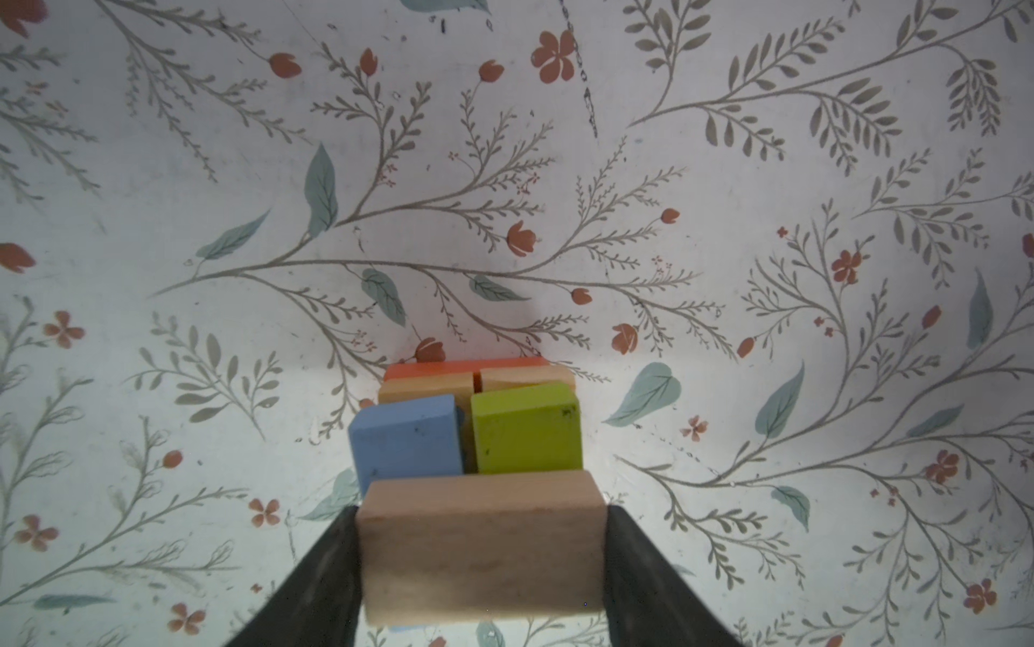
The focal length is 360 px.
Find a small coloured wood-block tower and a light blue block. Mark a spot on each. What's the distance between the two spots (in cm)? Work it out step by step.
Small coloured wood-block tower: pixel (525, 421), depth ≈ 9.9 cm
Light blue block: pixel (404, 436), depth ≈ 9.7 cm
Offset across the image ≈ 3.3 cm
Depth offset = 9.9 − 9.7 = 0.2 cm
Total distance = √(offset across the image² + depth offset²) = √(3.3² + 0.2²) = 3.3 cm
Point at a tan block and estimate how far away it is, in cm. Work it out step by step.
Pixel: (479, 546)
Edge pixels: (360, 555), (603, 540)
Apparent size = √((603 − 360)² + (555 − 540)²) = 243 px
Real size ≈ 5.8 cm
Depth = focal length × real size / apparent size = 360 × 5.8 / 243 = 8.6 cm
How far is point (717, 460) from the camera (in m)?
0.157
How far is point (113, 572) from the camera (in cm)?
14.2
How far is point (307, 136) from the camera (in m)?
0.126
